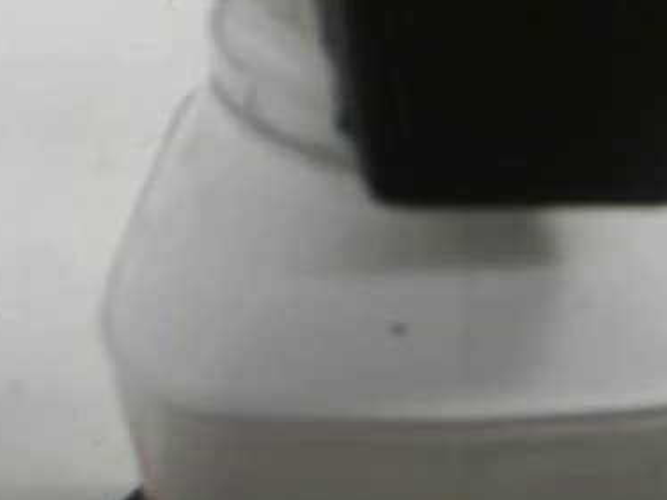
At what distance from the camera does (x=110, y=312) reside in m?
0.199

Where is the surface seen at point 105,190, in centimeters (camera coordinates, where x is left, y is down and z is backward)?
(6.3, -1.7, -25.0)

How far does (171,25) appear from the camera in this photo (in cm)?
33.7

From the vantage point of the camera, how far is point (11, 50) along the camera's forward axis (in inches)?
12.66

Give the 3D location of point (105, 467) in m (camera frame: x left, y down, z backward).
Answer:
(0.043, 0.041, -0.173)

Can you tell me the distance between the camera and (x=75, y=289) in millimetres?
216

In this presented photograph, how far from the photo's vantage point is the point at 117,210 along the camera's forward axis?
0.797 feet

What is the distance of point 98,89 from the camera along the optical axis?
0.299m

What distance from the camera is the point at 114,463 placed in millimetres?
174

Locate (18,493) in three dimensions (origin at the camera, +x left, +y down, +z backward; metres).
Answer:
(0.057, 0.044, -0.169)

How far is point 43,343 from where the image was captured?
0.202 meters

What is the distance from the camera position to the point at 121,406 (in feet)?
0.577

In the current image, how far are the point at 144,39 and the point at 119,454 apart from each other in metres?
0.194

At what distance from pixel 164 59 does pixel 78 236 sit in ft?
0.344
